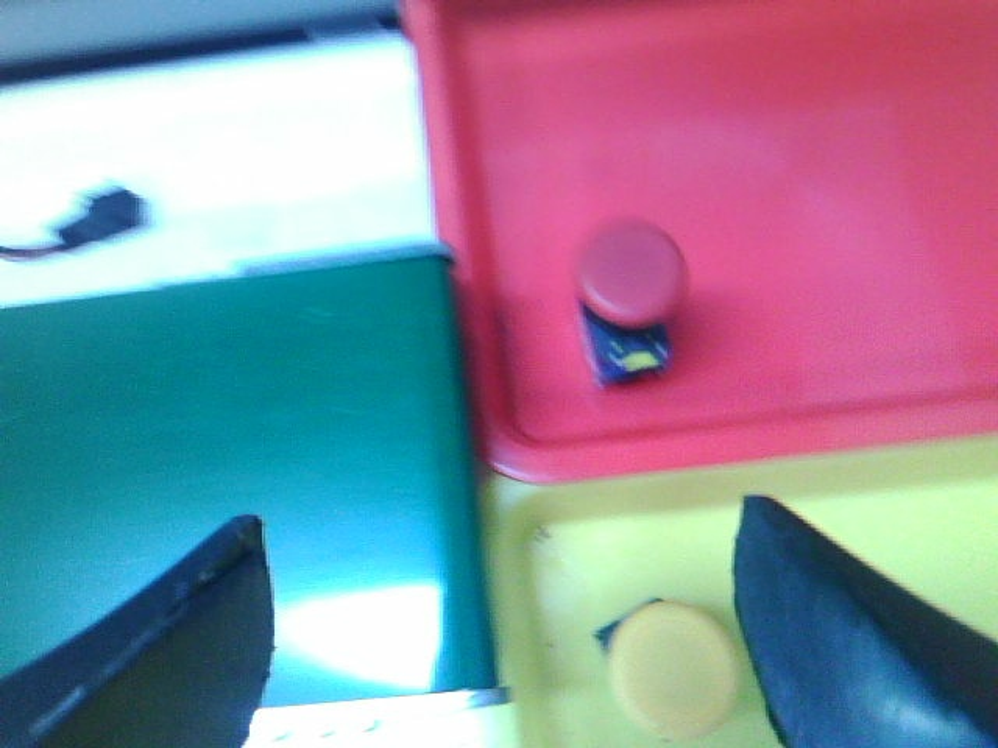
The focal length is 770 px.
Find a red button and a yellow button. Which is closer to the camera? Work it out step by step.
Red button: at (632, 268), depth ≈ 26.6 cm
Yellow button: at (674, 663), depth ≈ 23.0 cm
Depths: 23.0 < 26.6
Closer to the camera: yellow button
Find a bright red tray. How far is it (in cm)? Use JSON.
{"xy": [808, 141], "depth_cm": 36.7}
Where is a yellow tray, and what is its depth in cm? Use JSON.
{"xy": [580, 552], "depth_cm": 31.6}
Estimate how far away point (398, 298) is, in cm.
27.9
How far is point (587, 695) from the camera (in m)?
0.300
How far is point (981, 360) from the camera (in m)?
0.327
